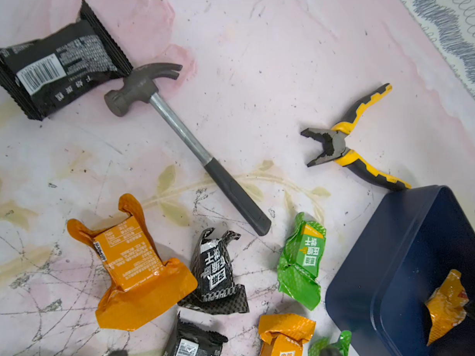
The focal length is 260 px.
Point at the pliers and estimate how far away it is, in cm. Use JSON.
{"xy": [338, 153], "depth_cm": 28.3}
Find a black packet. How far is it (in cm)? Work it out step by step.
Position in the image: (46, 71)
Endpoints: (2, 86), (107, 32)
Apparent size = √((107 − 2)² + (86 − 32)²) = 118 px
Real size ≈ 7.6 cm
Depth = focal length × real size ÷ apparent size = 260 × 7.6 ÷ 118 = 16.7 cm
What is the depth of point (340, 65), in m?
0.322
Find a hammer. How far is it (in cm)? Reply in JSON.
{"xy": [140, 89], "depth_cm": 19.8}
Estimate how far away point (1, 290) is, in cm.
16.4
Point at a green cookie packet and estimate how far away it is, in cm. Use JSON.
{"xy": [302, 253], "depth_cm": 24.4}
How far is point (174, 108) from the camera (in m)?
0.224
